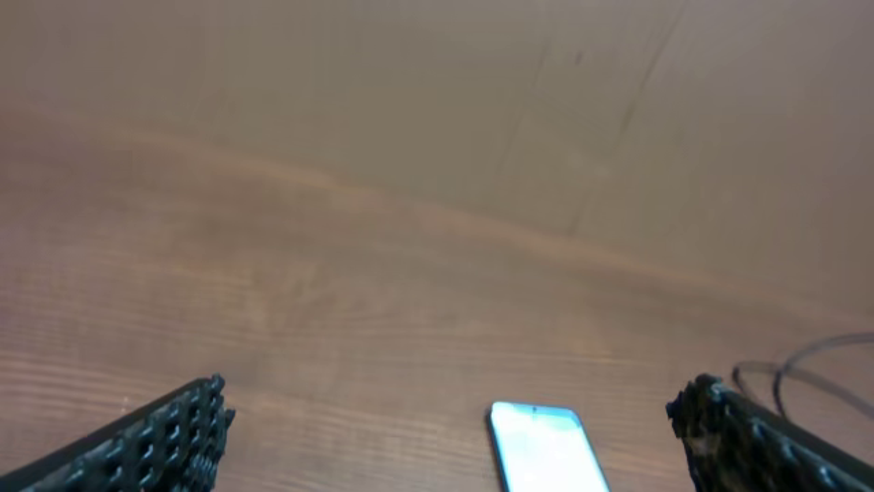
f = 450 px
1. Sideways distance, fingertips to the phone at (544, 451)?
For the phone at (544, 451): 0.075 meters right.
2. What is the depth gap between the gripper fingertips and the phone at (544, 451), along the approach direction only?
Approx. 0.144 meters.
